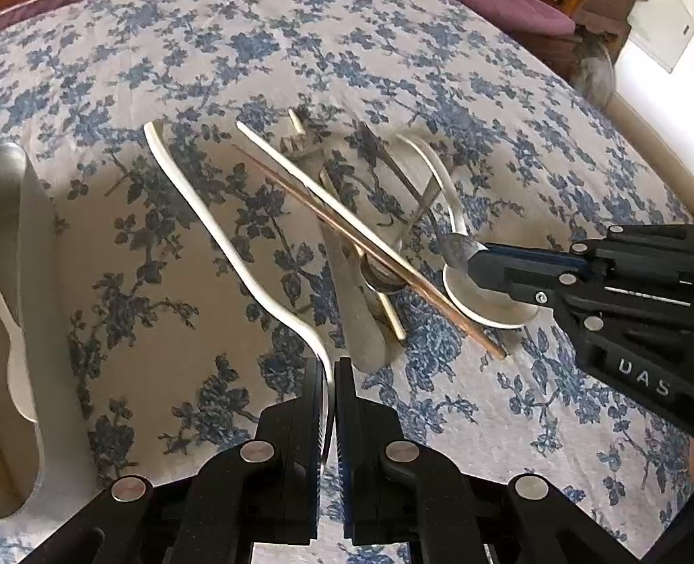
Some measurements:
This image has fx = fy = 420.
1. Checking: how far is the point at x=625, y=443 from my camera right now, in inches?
The depth is 7.7 inches.
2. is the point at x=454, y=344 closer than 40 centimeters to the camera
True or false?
True.
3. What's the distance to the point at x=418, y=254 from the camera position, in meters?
It's roughly 0.244 meters from the lens.
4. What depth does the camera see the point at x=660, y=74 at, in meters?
1.168 meters or so.
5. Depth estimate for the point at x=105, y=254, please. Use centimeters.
The point at x=105, y=254 sits about 21.0 centimeters away.
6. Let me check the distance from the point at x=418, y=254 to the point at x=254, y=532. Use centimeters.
About 19.8 centimeters.
